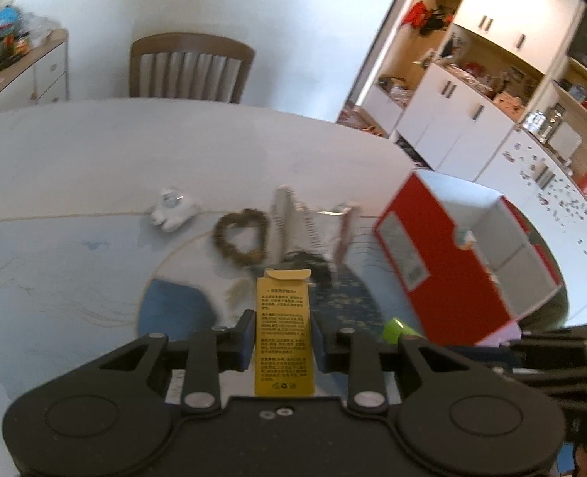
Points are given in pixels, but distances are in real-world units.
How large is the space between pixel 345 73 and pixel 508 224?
42.64 inches

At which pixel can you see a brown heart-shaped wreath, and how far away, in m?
(240,234), 0.311 m

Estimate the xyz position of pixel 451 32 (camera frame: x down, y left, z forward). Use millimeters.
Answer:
(-1809, -1377, 1731)

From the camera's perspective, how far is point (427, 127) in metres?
2.17

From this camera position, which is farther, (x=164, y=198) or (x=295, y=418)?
(x=164, y=198)

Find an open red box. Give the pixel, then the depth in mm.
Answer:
(438, 257), 291 mm

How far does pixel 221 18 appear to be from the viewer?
83.6 cm

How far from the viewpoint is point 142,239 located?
263mm

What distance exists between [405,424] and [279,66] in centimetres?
130.1

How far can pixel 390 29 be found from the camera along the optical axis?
2255 mm

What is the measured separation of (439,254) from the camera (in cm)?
29.0

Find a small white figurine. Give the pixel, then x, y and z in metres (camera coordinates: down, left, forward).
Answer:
(172, 210), at (-0.030, 0.123, 0.275)

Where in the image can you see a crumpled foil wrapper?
(311, 226)

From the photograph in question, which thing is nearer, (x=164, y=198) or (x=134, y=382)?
(x=134, y=382)

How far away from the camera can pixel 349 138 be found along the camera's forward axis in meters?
0.58

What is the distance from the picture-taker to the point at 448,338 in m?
0.27

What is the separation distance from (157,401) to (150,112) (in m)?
0.49

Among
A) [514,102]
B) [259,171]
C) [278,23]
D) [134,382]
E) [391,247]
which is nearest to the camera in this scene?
[134,382]

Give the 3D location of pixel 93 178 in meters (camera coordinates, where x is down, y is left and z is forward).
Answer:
(-0.078, 0.248, 0.291)

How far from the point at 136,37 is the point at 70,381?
1206mm

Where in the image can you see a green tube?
(396, 330)

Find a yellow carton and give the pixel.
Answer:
(284, 334)

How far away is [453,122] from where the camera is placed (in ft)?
6.29
